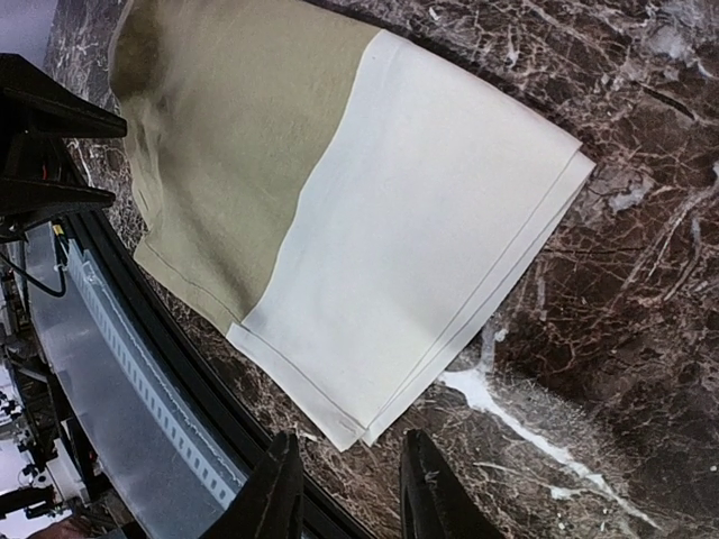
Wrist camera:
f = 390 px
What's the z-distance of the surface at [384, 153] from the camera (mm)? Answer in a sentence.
The surface at [384, 153] lies at roughly 127 mm from the camera.
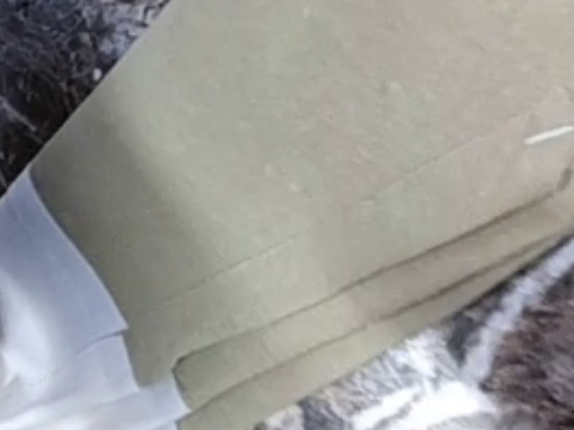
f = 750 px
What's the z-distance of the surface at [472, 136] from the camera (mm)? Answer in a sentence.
The surface at [472, 136] lies at roughly 132 mm from the camera.
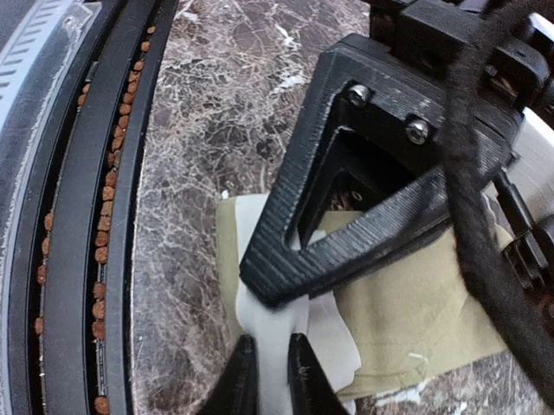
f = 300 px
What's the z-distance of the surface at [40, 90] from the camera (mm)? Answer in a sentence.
The surface at [40, 90] lies at roughly 127 mm from the camera.
